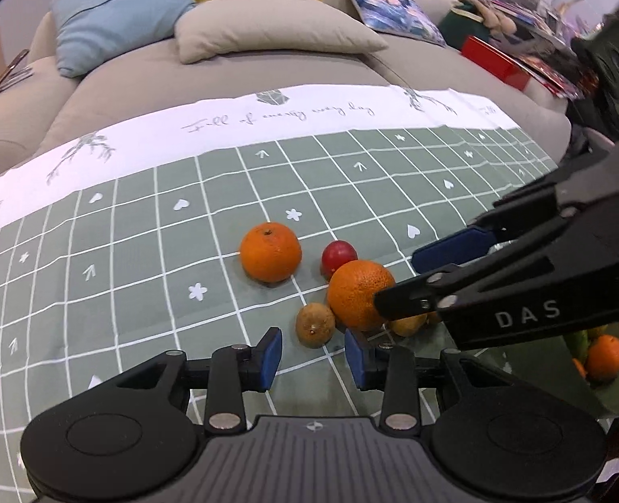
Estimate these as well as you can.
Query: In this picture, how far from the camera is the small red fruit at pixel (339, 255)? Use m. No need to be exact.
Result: 0.21 meters
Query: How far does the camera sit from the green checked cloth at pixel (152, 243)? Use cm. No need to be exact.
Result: 23 centimeters
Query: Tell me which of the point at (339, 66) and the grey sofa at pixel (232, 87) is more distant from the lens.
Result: the point at (339, 66)
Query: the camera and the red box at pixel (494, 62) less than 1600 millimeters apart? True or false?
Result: true
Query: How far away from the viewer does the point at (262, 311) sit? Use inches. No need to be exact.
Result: 8 inches
